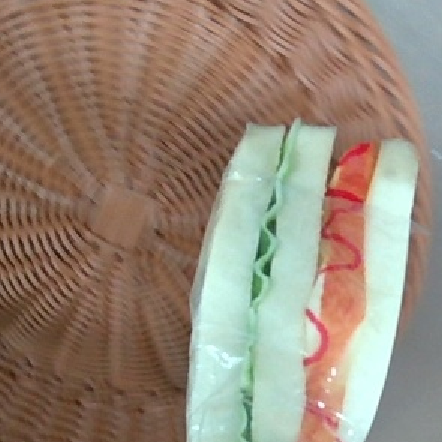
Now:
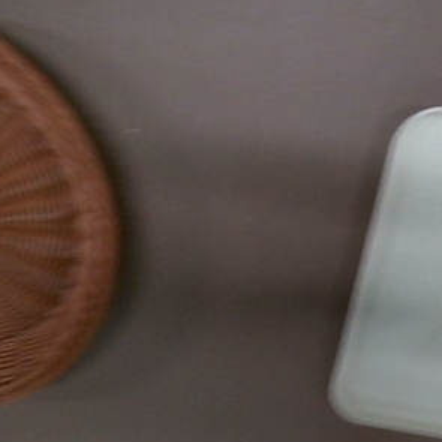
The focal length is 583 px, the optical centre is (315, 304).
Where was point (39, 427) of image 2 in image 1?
out of view
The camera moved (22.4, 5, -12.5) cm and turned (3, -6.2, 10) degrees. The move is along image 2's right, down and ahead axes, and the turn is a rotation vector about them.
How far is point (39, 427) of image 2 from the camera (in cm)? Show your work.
Match in image 1: out of view, so can't triangulate
Depth ≈ 51.1 cm
